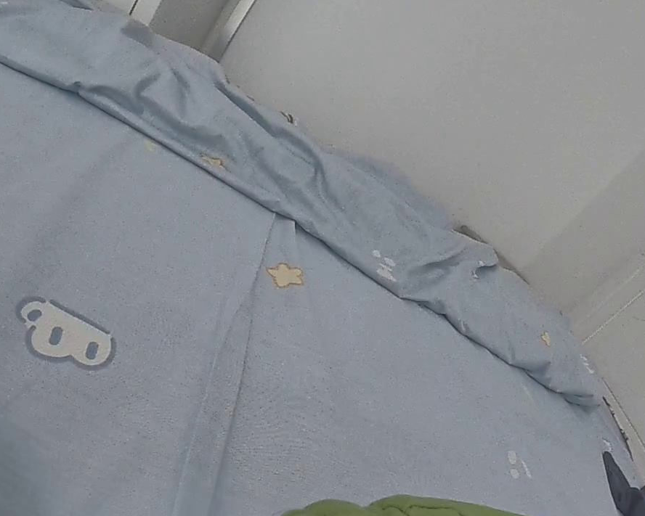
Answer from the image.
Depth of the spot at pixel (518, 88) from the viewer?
133.7 cm
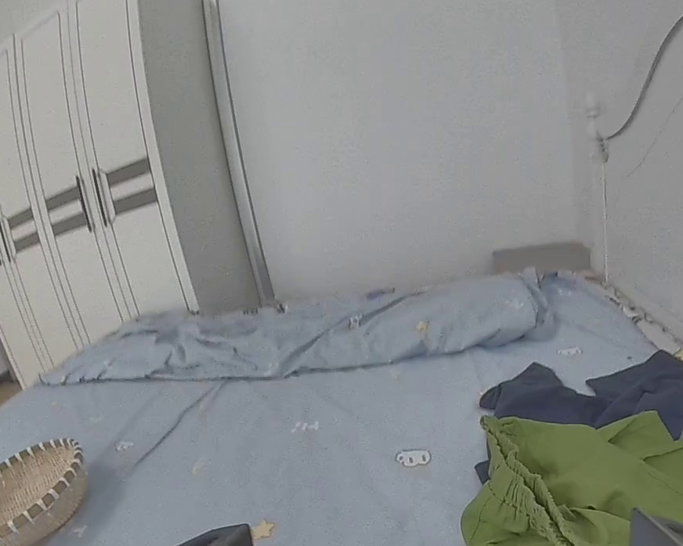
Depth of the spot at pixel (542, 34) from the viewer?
150.8 cm
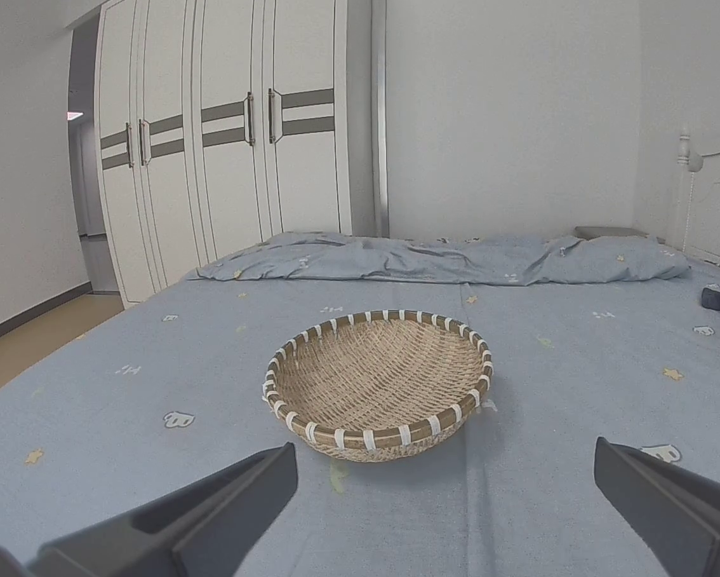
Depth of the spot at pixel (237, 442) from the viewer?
38.5 cm
